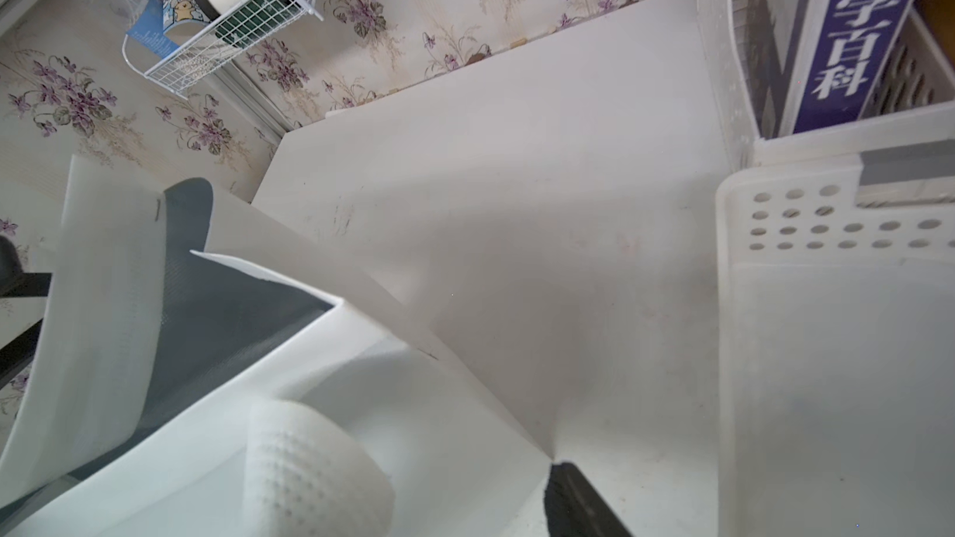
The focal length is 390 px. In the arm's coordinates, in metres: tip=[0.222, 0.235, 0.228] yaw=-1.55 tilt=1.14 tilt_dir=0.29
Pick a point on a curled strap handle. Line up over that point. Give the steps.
Curled strap handle: pixel (318, 475)
Spot straight below the gripper: (436, 482)
Offset right in the picture ≈ -0.008 m
Offset up in the picture ≈ -0.002 m
Picture right, in the arm's axes = (cos(yaw), sin(yaw)) = (cos(-1.55), sin(-1.55)) = (0.021, -1.000)
Picture up, in the arm's axes = (-sin(yaw), cos(yaw)) = (1.000, 0.021)
Move = offset right × picture right + offset up × picture up = -0.008 × (0.021, -1.000) + (-0.002) × (1.000, 0.021) = (-0.002, 0.008) m
New position = tip + move = (0.222, 0.235) + (-0.002, 0.008) = (0.220, 0.243) m
Distance to move = √((-0.002)² + 0.008²) = 0.008 m
Lined up already (within 0.02 m)? 0.008 < 0.02, so yes
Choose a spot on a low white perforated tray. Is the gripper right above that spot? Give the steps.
Low white perforated tray: pixel (839, 225)
Spot straight below the gripper: (436, 482)
Offset right in the picture ≈ 0.173 m
Offset up in the picture ≈ 0.142 m
Picture right, in the arm's axes = (cos(yaw), sin(yaw)) = (cos(-1.55), sin(-1.55)) = (0.021, -1.000)
Picture up, in the arm's axes = (-sin(yaw), cos(yaw)) = (1.000, 0.021)
Move = offset right × picture right + offset up × picture up = 0.173 × (0.021, -1.000) + 0.142 × (1.000, 0.021) = (0.146, -0.170) m
New position = tip + move = (0.222, 0.235) + (0.146, -0.170) = (0.368, 0.065) m
Distance to move = √(0.146² + (-0.170)²) = 0.224 m
Lined up (within 0.02 m)? 0.224 ≥ 0.02, so no
